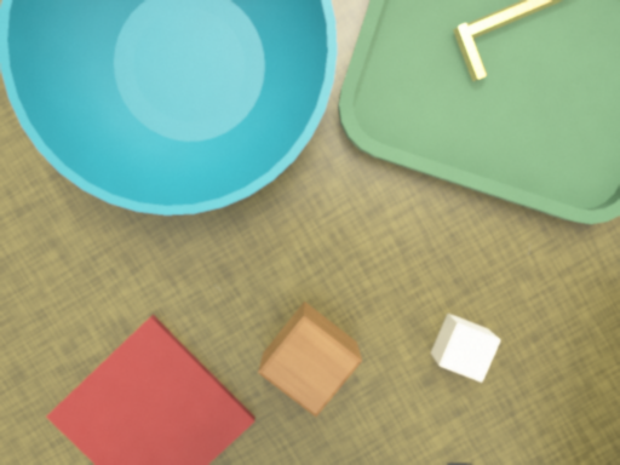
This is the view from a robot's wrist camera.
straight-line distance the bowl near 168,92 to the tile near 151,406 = 4.9 inches
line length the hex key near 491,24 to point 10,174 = 7.6 inches
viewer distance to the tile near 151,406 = 9.5 inches
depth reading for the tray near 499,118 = 9.1 inches
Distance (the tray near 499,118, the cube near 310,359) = 4.6 inches
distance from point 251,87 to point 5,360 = 5.8 inches
